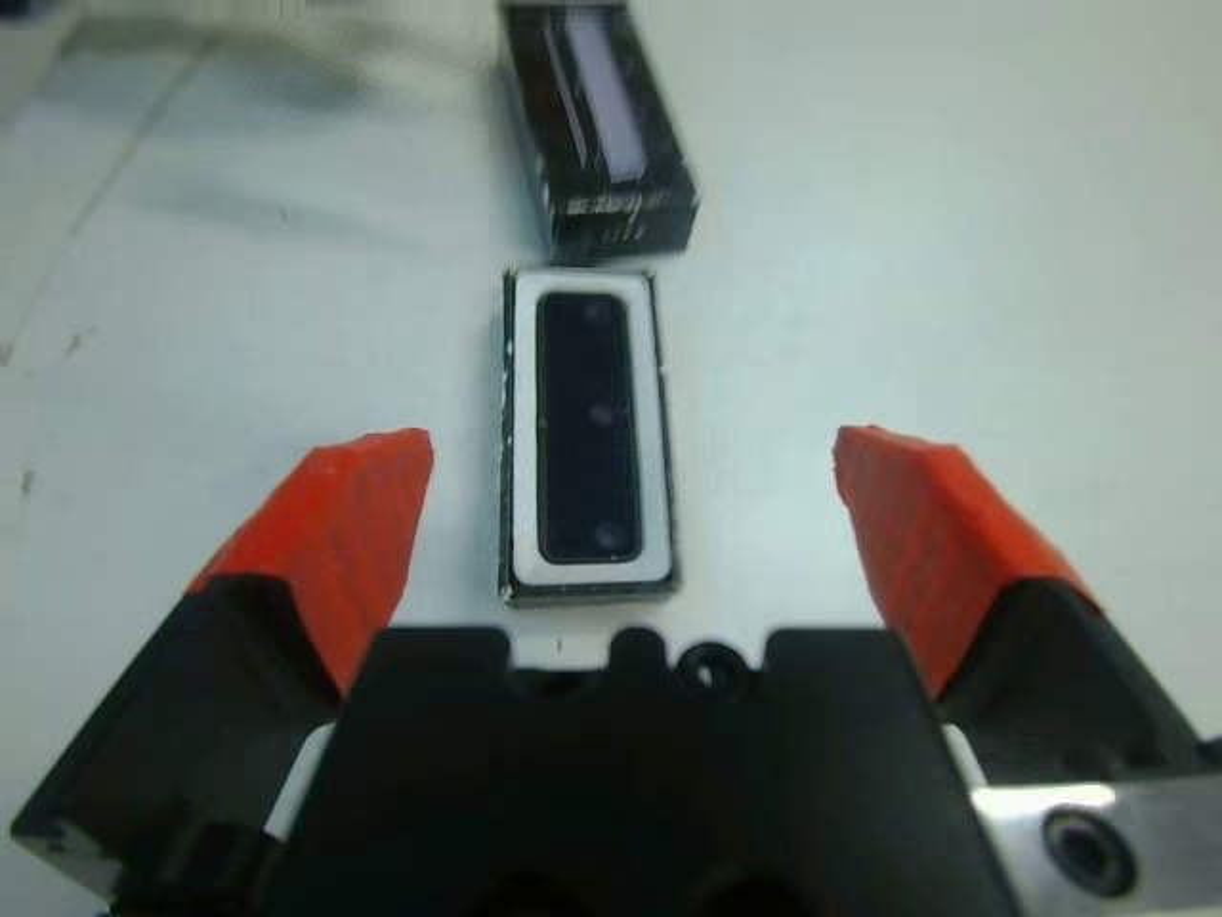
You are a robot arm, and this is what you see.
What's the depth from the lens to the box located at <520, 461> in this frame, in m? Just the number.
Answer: 0.158
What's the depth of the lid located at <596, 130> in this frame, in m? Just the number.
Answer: 0.198
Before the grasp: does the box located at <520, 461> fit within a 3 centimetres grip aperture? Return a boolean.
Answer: False
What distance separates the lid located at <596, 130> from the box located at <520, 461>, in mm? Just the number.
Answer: 125
